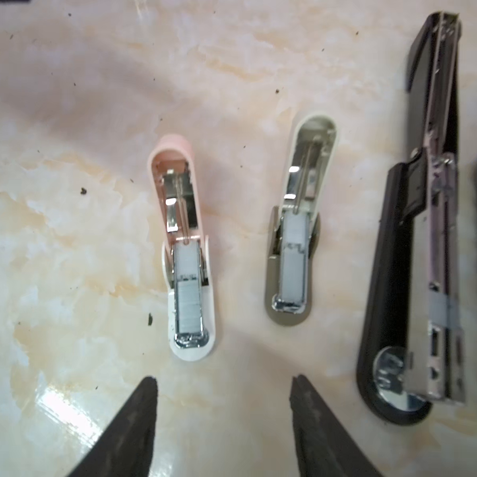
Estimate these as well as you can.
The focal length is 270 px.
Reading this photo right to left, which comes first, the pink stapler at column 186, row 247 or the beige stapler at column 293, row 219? the beige stapler
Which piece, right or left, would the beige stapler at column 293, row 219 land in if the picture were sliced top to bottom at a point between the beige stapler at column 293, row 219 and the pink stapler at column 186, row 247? right
